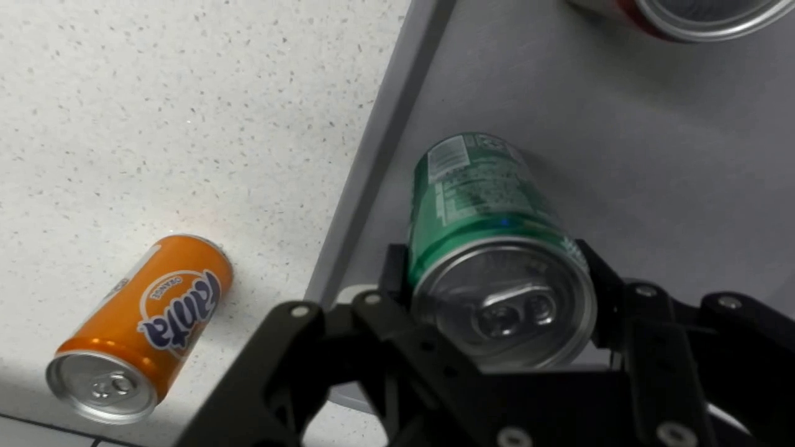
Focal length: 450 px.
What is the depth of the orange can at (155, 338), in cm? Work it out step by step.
Physical span ≈ 5.5 cm
Edge pixels: (107, 295), (183, 363)
Apparent span = √((183 - 107)² + (363 - 295)²) = 102 px
Depth = focal length · physical span / apparent span = 450 · 5.5 / 102 = 24.3 cm
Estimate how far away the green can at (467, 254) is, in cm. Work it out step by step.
Physical span ≈ 5.0 cm
Edge pixels: (409, 260), (574, 243)
Apparent span = √((574 - 409)² + (260 - 243)²) = 166 px
Depth = focal length · physical span / apparent span = 450 · 5.0 / 166 = 13.6 cm
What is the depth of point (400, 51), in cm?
22.0
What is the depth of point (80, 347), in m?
0.217
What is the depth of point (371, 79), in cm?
24.6
